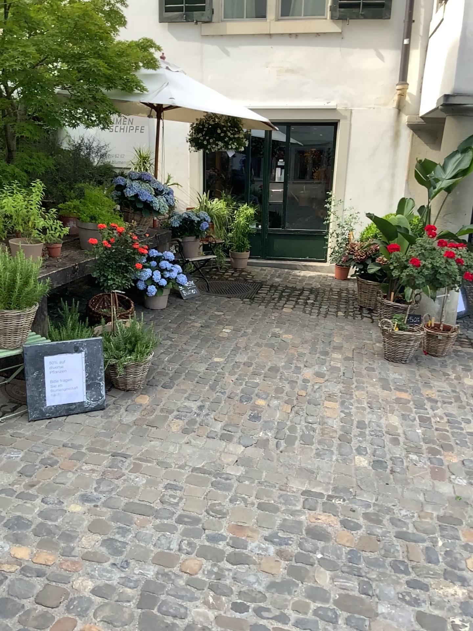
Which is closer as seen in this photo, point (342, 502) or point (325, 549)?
point (325, 549)

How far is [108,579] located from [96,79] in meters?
3.18

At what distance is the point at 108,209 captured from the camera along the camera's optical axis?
4301 mm

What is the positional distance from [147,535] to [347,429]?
1.52m

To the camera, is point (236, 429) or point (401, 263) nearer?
point (236, 429)

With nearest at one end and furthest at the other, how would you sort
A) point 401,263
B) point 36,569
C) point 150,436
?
point 36,569, point 150,436, point 401,263

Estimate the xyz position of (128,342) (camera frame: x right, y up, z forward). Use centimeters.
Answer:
(-73, -23, 356)

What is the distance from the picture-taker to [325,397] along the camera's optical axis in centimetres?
367

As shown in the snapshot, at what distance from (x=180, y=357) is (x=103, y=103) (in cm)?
200

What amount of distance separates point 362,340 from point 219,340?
132 cm

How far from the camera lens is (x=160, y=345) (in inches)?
173

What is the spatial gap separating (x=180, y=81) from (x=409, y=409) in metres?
3.60

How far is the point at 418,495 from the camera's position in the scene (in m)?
2.63

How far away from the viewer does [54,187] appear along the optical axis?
4418mm

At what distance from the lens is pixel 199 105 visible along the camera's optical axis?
4.90 meters

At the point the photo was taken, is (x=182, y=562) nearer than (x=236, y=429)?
Yes

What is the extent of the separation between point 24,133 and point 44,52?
61 cm

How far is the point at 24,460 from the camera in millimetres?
2648

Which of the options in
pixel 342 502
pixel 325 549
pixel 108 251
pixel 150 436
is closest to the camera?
pixel 325 549

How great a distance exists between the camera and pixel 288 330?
4.93m

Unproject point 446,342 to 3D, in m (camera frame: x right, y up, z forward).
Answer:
(1.87, -0.30, 4.65)

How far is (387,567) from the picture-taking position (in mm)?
2115

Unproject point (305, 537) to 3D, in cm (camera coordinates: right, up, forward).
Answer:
(30, -98, 225)
